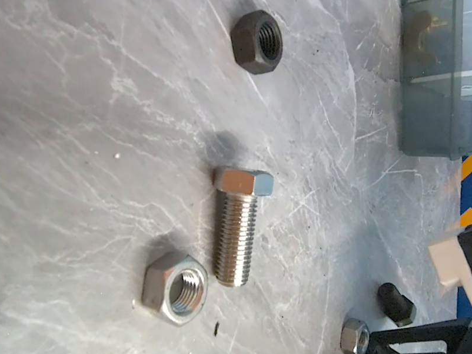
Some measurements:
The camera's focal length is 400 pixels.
If you measured from the camera, would the black nut at (255, 34) or the large silver nut at (173, 294) be closer?
large silver nut
Can the hand, opened 1.5 cm, get around the large silver nut at (173, 294)? Reply YES or NO.
NO
